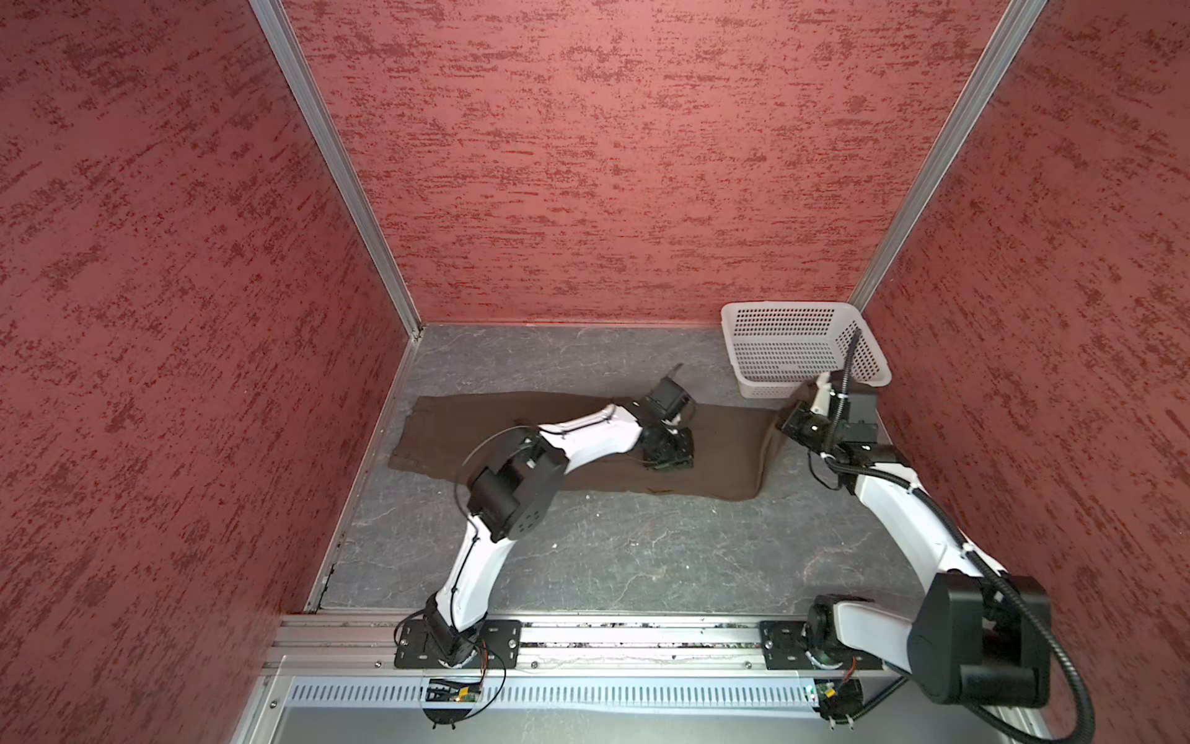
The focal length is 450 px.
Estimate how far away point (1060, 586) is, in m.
0.672
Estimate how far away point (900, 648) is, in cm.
51.4
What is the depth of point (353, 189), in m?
0.945
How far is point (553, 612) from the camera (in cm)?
80.0
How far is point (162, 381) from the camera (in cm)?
56.3
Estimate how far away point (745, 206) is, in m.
0.996
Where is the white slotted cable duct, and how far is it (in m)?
(514, 694), 0.715 m
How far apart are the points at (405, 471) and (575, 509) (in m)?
0.372
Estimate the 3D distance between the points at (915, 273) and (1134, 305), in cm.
43.5
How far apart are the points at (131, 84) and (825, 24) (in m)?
0.968
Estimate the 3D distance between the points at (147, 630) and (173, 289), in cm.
42.3
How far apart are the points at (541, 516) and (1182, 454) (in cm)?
77.2
